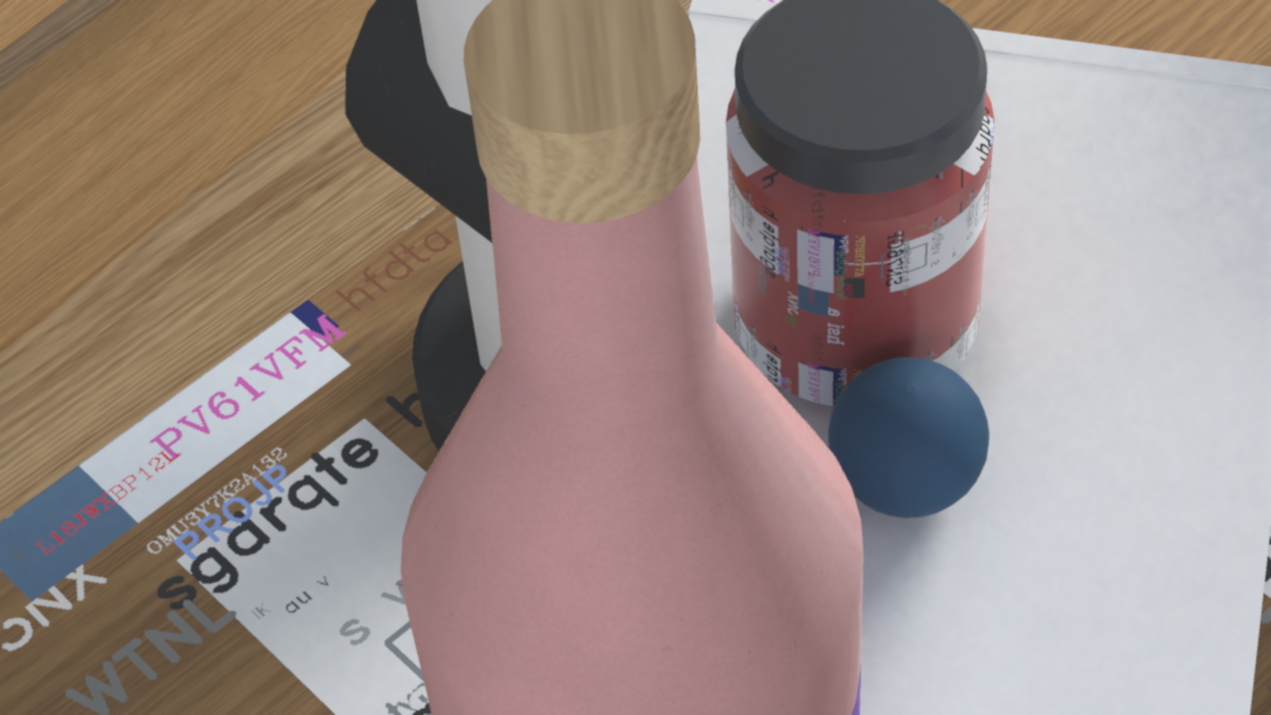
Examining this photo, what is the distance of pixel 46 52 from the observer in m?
2.255

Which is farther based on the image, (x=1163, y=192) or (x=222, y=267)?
(x=222, y=267)

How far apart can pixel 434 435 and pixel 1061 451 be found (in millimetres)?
410

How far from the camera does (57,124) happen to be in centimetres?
219.3

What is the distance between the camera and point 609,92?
324mm

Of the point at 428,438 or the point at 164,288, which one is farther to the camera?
the point at 164,288

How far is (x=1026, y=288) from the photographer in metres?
0.686

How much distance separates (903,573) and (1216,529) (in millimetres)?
79

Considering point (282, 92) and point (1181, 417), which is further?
point (282, 92)

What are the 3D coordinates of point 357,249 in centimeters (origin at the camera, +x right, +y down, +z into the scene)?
(-22.7, -8.8, 209.3)

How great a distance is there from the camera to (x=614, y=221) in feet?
1.098

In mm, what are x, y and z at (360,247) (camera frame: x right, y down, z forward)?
(-225, -90, 2094)

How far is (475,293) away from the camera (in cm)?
96.7

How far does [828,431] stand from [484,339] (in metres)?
0.370

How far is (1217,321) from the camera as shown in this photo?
676mm

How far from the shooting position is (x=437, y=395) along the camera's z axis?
1001mm

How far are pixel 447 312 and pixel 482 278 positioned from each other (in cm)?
8.2
